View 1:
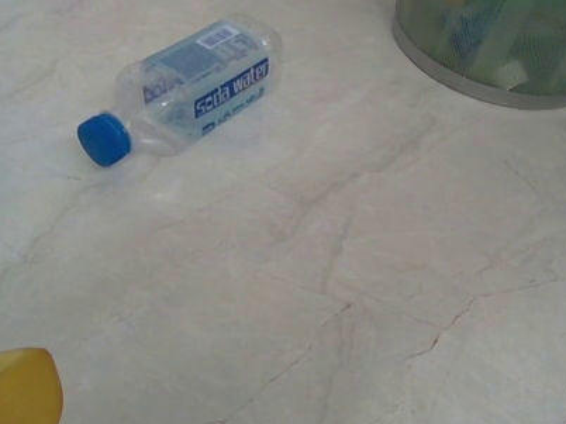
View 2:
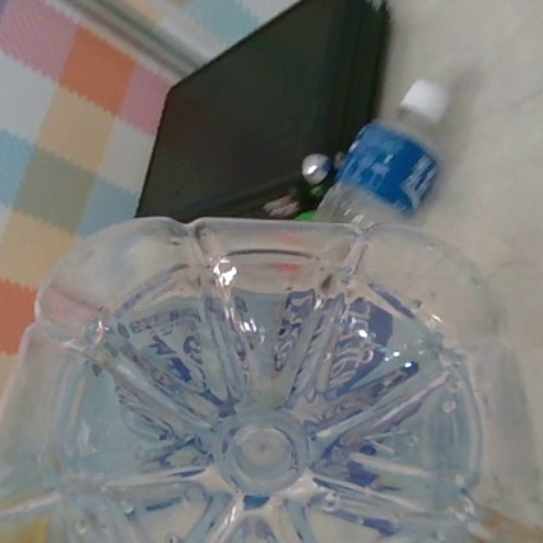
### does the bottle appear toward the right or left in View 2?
Right.

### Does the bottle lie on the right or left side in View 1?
Left.

